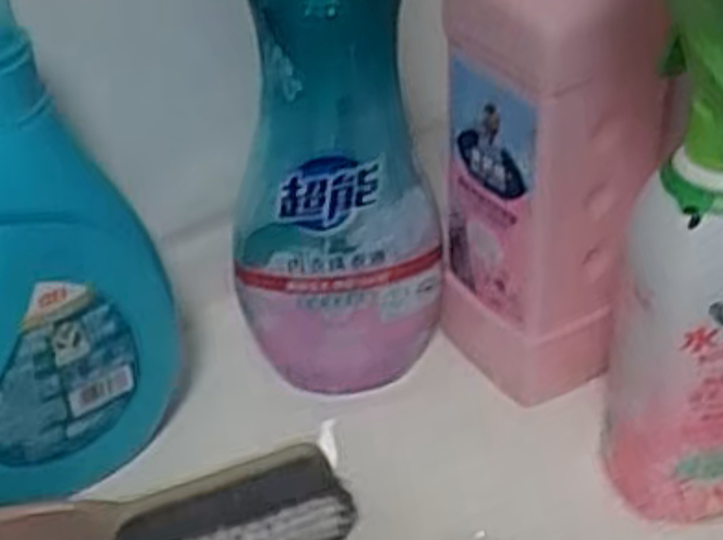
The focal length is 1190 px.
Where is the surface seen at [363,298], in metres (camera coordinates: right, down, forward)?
(0.001, 0.014, 0.576)

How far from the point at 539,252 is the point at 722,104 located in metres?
0.127

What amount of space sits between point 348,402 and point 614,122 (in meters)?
0.198

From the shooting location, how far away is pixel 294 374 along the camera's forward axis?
61.1 cm

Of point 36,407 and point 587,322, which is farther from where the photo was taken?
point 587,322

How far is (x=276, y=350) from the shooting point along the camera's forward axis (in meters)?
0.602

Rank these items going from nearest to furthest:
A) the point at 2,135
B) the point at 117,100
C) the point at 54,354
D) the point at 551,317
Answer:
the point at 2,135, the point at 54,354, the point at 551,317, the point at 117,100

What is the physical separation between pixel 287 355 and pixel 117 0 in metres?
0.311

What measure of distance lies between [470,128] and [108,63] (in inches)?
16.14

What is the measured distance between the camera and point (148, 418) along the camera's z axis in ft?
1.823

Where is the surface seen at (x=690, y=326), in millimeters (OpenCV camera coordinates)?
(129, 22, 474)

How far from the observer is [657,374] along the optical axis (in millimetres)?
493

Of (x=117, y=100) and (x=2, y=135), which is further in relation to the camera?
(x=117, y=100)

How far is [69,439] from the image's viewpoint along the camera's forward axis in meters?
0.532

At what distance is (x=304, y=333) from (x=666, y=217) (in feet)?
0.649

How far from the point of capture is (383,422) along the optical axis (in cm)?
60.6

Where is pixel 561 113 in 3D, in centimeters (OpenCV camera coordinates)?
(8.4, -6.6, 50.6)

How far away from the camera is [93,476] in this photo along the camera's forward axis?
0.555 m

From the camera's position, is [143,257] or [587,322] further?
[587,322]

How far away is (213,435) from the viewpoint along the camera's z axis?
615 millimetres

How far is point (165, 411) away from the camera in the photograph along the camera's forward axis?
0.568 m

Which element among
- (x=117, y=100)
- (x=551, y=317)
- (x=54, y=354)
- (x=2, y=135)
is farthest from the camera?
(x=117, y=100)

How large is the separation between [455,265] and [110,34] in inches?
13.49
